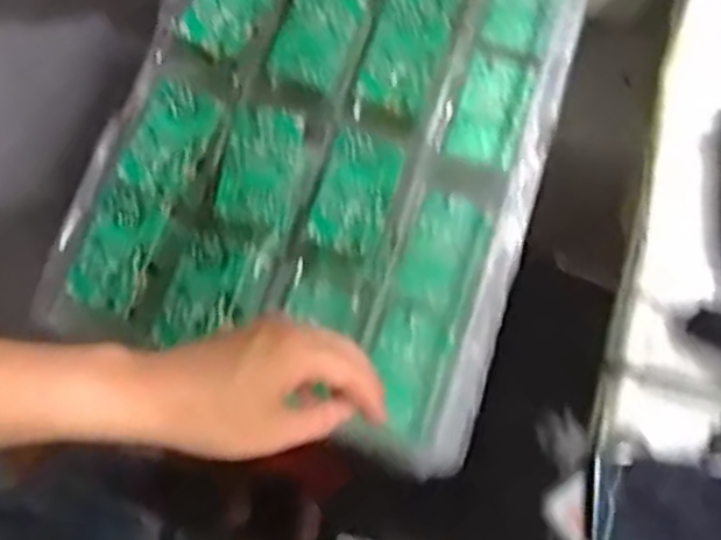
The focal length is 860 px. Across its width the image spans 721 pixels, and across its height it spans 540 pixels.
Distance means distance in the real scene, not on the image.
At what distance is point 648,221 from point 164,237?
41.1cm

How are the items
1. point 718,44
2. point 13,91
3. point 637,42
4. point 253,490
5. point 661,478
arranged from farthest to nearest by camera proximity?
point 13,91 → point 253,490 → point 637,42 → point 718,44 → point 661,478

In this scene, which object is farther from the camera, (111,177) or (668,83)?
(668,83)

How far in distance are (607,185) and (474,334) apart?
409 mm

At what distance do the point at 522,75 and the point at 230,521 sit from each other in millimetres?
911

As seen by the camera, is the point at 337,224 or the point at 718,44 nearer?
the point at 337,224

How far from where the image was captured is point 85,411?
17.98 inches

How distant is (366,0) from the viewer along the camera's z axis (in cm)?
74.4

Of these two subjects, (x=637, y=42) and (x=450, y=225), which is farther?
(x=637, y=42)

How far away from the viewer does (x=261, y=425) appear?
0.486 meters

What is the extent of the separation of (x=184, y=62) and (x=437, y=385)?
0.357 meters

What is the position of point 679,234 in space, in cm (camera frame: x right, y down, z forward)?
(27.0, -3.2, 73.6)

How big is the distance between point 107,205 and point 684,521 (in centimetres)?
51.1

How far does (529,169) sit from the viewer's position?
750 mm

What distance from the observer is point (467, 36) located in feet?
2.455

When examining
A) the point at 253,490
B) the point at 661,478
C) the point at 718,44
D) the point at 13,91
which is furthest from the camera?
the point at 13,91

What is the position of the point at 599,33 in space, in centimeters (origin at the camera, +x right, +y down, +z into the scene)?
(29.3, -29.2, 103.6)

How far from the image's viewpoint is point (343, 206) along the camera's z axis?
2.318ft

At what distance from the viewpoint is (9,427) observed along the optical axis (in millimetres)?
443

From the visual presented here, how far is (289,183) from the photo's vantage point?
714mm

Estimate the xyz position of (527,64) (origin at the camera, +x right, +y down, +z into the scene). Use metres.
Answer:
(0.150, -0.187, 0.765)

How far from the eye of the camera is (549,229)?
3.479 feet

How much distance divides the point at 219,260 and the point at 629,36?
0.608 metres
